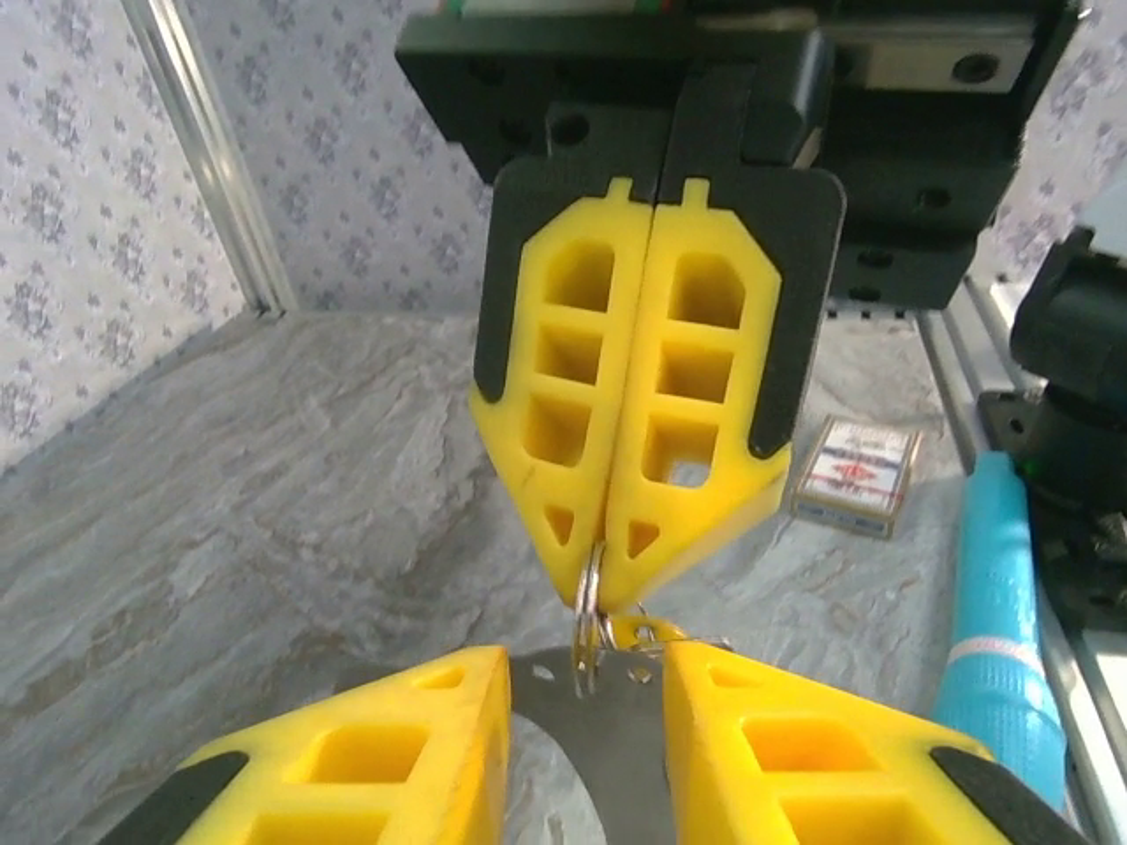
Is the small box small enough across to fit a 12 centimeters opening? yes
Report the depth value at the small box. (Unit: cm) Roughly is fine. 40
